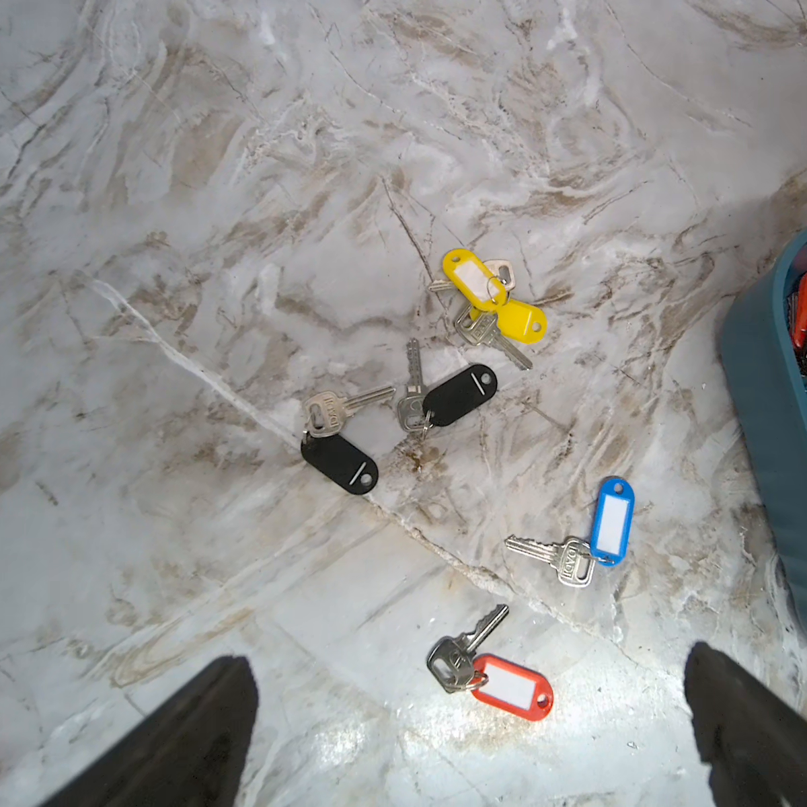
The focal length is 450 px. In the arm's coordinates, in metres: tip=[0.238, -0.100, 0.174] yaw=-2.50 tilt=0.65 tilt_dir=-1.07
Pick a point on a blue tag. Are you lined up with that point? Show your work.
Blue tag: at (610, 536)
Going straight down, the gripper lands at: (441, 569)
Offset right in the picture ≈ 0.098 m
Offset up in the picture ≈ 0.016 m
Picture right, in the arm's axes = (cos(yaw), sin(yaw)) = (cos(-2.50), sin(-2.50)) = (-0.801, -0.598)
Picture up, in the arm's axes = (-sin(yaw), cos(yaw)) = (0.598, -0.801)
Move = offset right · picture right + offset up · picture up = 0.098 · (-0.801, -0.598) + 0.016 · (0.598, -0.801) = (-0.069, -0.071) m
Target = tip + move = (0.238, -0.100) + (-0.069, -0.071) = (0.169, -0.171) m
Length of the move = √((-0.069)² + (-0.071)²) = 0.099 m
Lined up (within 0.02 m)? 0.099 ≥ 0.02, so no
